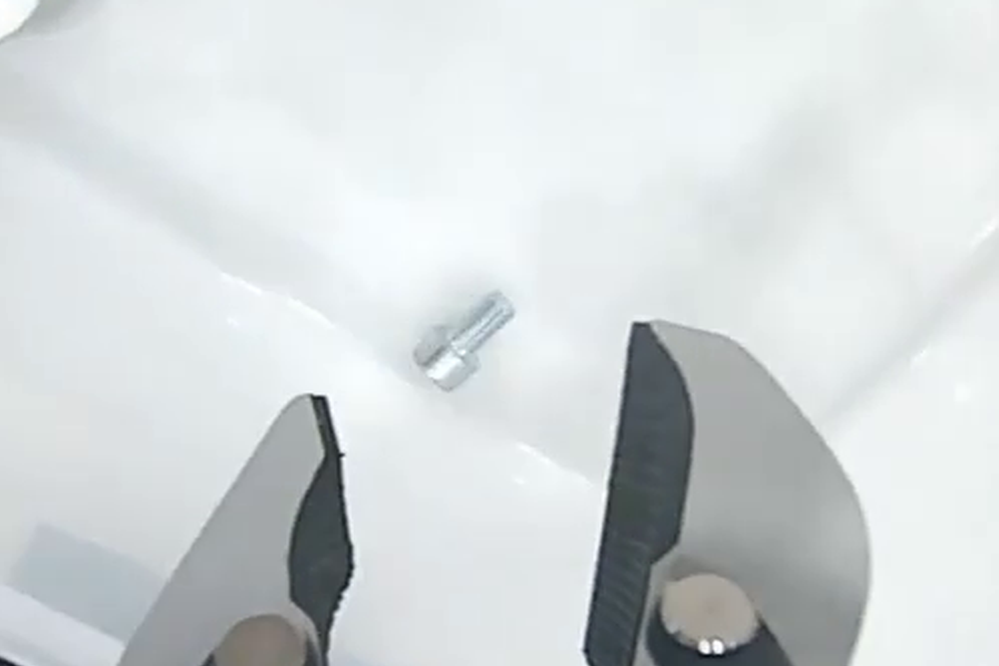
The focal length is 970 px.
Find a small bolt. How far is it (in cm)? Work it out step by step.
Position in the image: (462, 344)
Edge pixels: (427, 379), (506, 299)
Apparent size = sqrt((506 - 427)^2 + (379 - 299)^2) = 112 px
True size: about 2.6 cm
Distance = focal length * true size / apparent size = 970 * 2.6 / 112 = 22.5 cm
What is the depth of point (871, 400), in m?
0.214
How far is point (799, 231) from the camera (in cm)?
19.3
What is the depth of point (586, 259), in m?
0.200
